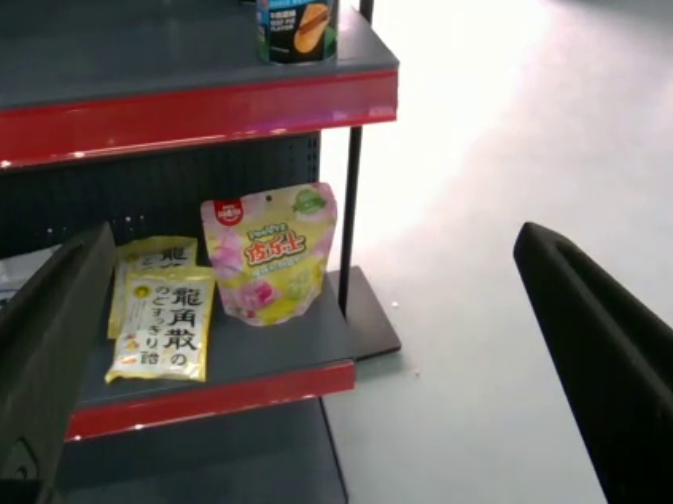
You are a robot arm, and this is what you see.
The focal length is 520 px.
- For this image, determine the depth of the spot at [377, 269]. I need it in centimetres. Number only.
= 157.1
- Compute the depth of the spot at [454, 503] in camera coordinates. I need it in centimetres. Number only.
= 112.5
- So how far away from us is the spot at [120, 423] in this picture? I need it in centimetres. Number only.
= 65.7
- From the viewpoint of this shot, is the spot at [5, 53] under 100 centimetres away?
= Yep
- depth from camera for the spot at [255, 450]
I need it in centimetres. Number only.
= 102.1
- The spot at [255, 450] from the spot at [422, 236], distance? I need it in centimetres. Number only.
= 90.7
